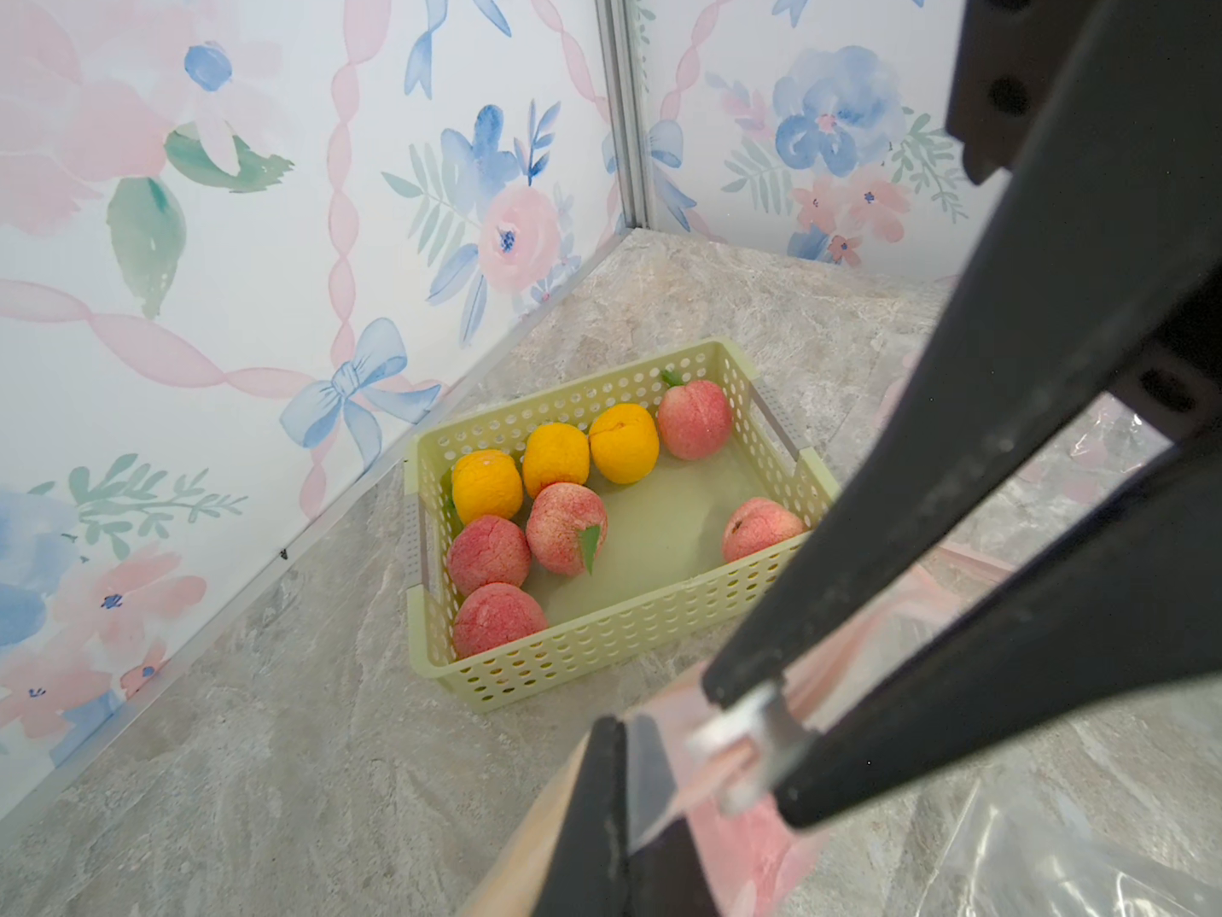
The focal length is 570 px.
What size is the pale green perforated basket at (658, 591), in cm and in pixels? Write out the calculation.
Actual size ≈ 29.2 cm
Edges: (409, 588), (805, 445)
Apparent size = √((805 − 409)² + (588 − 445)²) = 421 px
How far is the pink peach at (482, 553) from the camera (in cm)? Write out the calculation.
Actual size ≈ 6.0 cm
Edges: (446, 561), (528, 545)
Apparent size = √((528 − 446)² + (561 − 545)²) = 84 px
Distance = focal length × actual size / apparent size = 570 × 6.0 / 84 = 40.7 cm
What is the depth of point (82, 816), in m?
0.39
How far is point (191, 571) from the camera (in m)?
0.48
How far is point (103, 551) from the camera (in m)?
0.42
